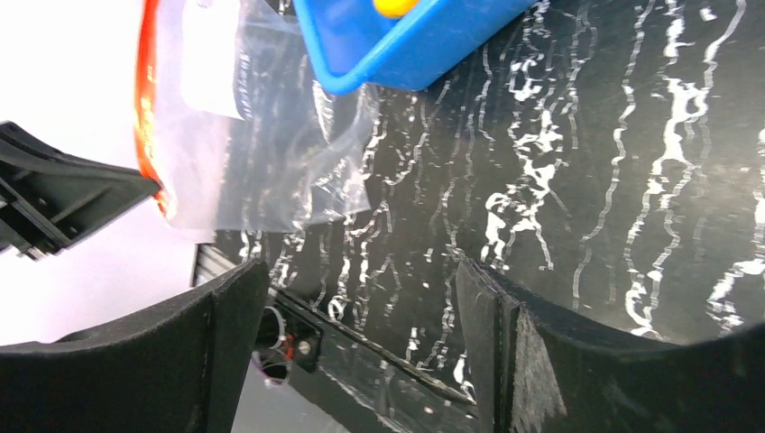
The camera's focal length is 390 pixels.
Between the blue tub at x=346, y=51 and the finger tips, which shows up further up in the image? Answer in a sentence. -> The blue tub at x=346, y=51 is further up in the image.
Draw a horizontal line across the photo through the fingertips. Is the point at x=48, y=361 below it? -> Yes.
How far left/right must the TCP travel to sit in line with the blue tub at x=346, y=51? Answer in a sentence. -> Measured sideways from the fingers, the position of the blue tub at x=346, y=51 is 2.4 centimetres to the left.
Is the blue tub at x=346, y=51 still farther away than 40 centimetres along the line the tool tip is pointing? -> No.
